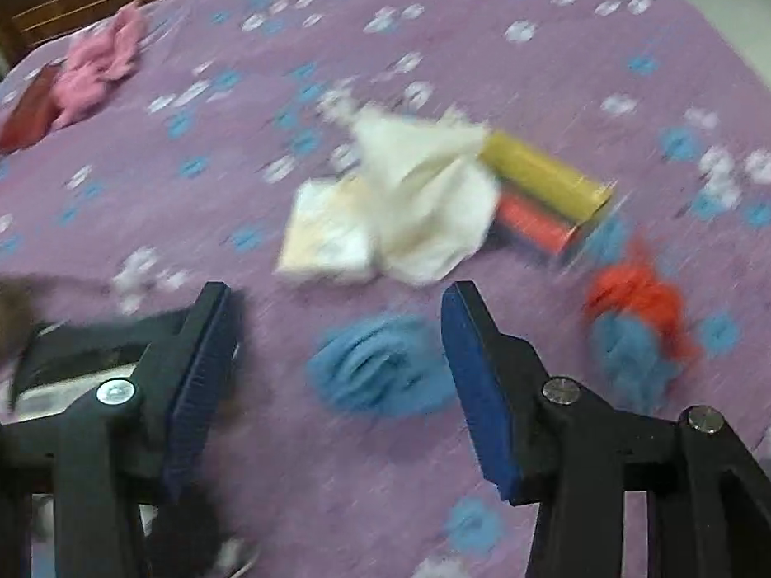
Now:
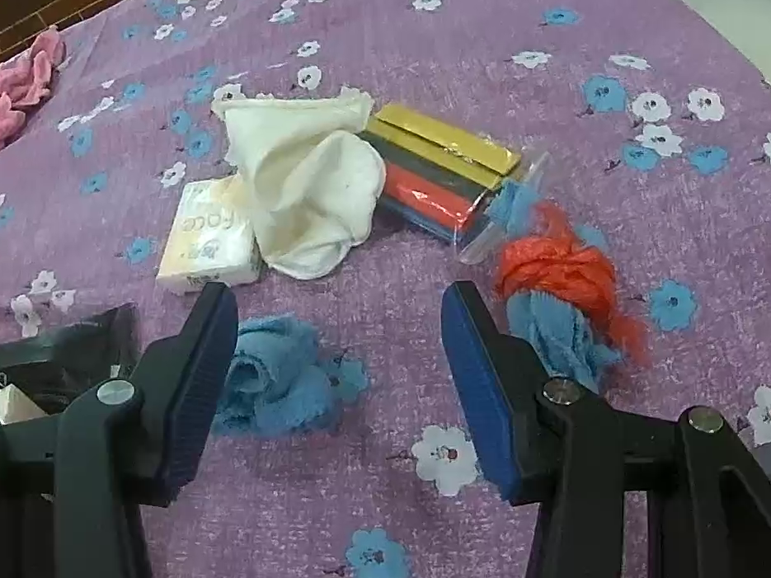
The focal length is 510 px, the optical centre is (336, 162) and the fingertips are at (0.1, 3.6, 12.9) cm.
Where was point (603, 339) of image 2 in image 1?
[668, 356]
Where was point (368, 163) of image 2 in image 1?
[486, 187]
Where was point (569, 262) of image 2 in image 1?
[648, 292]
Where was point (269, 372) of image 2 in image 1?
[409, 363]
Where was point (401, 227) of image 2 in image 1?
[506, 246]
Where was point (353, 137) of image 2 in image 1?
[474, 162]
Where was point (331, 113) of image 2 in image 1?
[460, 139]
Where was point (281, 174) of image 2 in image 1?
[414, 188]
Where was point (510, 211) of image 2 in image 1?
[605, 243]
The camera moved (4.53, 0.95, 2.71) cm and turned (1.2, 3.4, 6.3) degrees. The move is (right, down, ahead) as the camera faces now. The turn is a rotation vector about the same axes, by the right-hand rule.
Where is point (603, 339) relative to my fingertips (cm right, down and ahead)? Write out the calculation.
In image 1: (668, 356)
Lens distortion: too large to triangulate
Estimated depth ≈ 13.8 cm
Right of the camera ≈ 8.4 cm
Down from the camera ≈ 5.6 cm
From the fingertips = (right, down, depth) − fingertips = (8.4, 5.6, 13.8) − (0.1, 3.6, 12.9) = (8.3, 2.0, 0.9) cm
If I closed now, would that point be between the fingertips? no
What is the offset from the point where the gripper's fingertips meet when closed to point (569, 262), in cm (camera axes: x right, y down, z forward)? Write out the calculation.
In image 1: (648, 292)
Lens distortion: too large to triangulate
Estimated depth ≈ 15.1 cm
Right of the camera ≈ 7.6 cm
Down from the camera ≈ 3.2 cm
From the fingertips = (right, down, depth) − fingertips = (7.6, 3.2, 15.1) − (0.1, 3.6, 12.9) = (7.5, -0.4, 2.2) cm
If I closed now, would that point be between the fingertips? no
